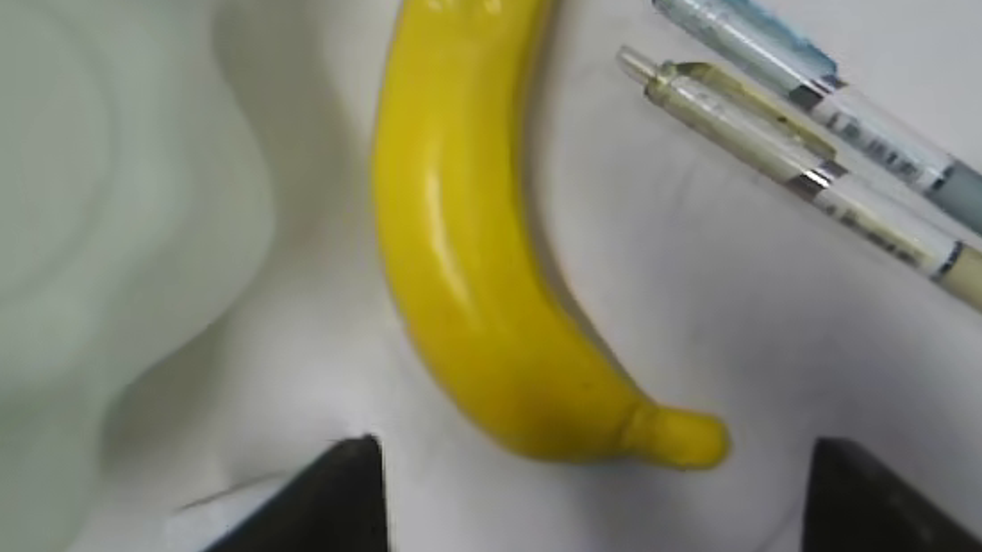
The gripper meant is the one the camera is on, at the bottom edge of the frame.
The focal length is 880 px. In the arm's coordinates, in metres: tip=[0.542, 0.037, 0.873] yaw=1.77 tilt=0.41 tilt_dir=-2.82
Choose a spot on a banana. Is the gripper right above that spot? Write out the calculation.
Banana: at (466, 211)
Going straight down, the gripper lands at: (603, 432)
Offset right in the image ~ -0.031 m
Offset up in the image ~ 0.050 m
Image right, in the arm's axes = (cos(yaw), sin(yaw)) = (cos(1.77), sin(1.77)) = (-0.198, 0.980)
Image up, in the arm's axes = (-sin(yaw), cos(yaw)) = (-0.980, -0.198)
Move = offset right * image right + offset up * image up = -0.031 * (-0.198, 0.980) + 0.050 * (-0.980, -0.198) = (-0.043, -0.040) m
Goal = tip + move = (0.542, 0.037) + (-0.043, -0.040) = (0.499, -0.003) m
Length of the move = sqrt((-0.043)**2 + (-0.040)**2) = 0.059 m
Lined up (within 0.02 m)? 0.059 >= 0.02, so no
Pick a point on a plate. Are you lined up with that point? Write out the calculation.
Plate: at (109, 211)
Going straight down, the gripper lands at: (603, 432)
Offset right in the image ~ -0.127 m
Offset up in the image ~ 0.051 m
Image right, in the arm's axes = (cos(yaw), sin(yaw)) = (cos(1.77), sin(1.77)) = (-0.198, 0.980)
Image up, in the arm's axes = (-sin(yaw), cos(yaw)) = (-0.980, -0.198)
Move = offset right * image right + offset up * image up = -0.127 * (-0.198, 0.980) + 0.051 * (-0.980, -0.198) = (-0.025, -0.135) m
Goal = tip + move = (0.542, 0.037) + (-0.025, -0.135) = (0.517, -0.098) m
Length of the move = sqrt((-0.025)**2 + (-0.135)**2) = 0.137 m
Lined up (within 0.02 m)? 0.137 >= 0.02, so no
